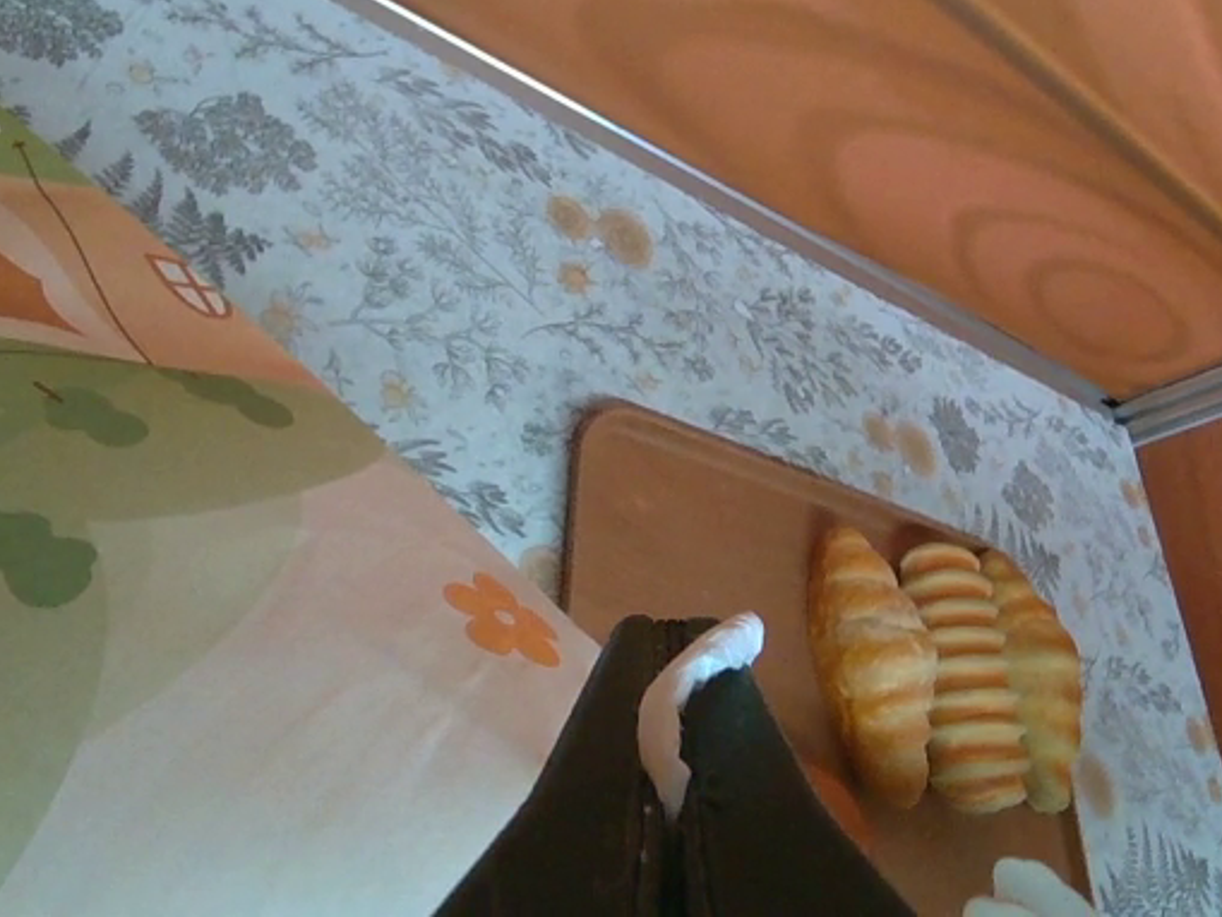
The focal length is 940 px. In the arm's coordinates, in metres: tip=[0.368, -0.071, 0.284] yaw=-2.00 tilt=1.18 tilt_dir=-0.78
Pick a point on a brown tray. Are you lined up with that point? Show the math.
Brown tray: pixel (687, 526)
Going straight down, the gripper lands at: (207, 809)
Offset right in the picture ≈ 0.236 m
Offset up in the picture ≈ 0.161 m
Picture right, in the arm's axes = (cos(yaw), sin(yaw)) = (cos(-2.00), sin(-2.00)) = (-0.416, -0.909)
Picture up, in the arm's axes = (-sin(yaw), cos(yaw)) = (0.909, -0.416)
Move = offset right · picture right + offset up · picture up = 0.236 · (-0.416, -0.909) + 0.161 · (0.909, -0.416) = (0.048, -0.281) m
New position = tip + move = (0.368, -0.071) + (0.048, -0.281) = (0.416, -0.352) m
Length of the move = √(0.048² + (-0.281)²) = 0.285 m
Lined up (within 0.02 m)? 0.285 ≥ 0.02, so no
